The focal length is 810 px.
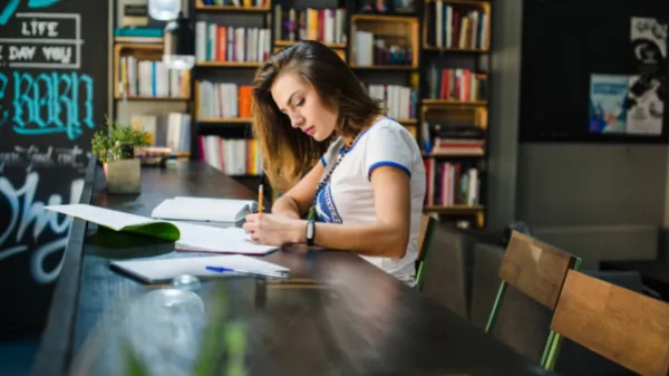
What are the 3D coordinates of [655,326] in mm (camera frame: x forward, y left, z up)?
(1507, -594, -256)

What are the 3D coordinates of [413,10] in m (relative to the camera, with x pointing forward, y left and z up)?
(5.83, -0.56, 1.27)

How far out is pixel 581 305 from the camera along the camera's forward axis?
170 centimetres

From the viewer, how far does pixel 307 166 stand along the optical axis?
269 centimetres

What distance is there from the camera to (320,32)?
5.71m

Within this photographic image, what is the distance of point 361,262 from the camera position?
179 centimetres

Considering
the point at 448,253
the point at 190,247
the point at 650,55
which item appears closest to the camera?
the point at 190,247

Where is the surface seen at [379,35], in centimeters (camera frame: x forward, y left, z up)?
(608, -34, 114)

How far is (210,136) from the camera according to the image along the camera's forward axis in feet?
18.6

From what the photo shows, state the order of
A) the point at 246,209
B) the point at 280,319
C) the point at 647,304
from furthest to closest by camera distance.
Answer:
the point at 246,209, the point at 647,304, the point at 280,319

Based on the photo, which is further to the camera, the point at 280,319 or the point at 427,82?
the point at 427,82

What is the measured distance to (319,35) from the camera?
5.71 meters

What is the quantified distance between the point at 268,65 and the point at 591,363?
5.20 feet

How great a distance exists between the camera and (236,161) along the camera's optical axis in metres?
5.70

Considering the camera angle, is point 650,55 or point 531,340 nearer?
point 531,340

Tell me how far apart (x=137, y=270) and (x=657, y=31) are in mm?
6229

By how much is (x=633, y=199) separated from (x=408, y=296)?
5.98 meters

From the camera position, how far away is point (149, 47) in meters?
5.55

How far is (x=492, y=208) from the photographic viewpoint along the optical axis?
6.41 metres

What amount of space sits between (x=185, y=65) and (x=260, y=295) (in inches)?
145

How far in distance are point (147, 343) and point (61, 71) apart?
189 inches

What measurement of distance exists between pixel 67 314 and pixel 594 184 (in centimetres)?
616

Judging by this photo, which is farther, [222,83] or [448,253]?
[222,83]
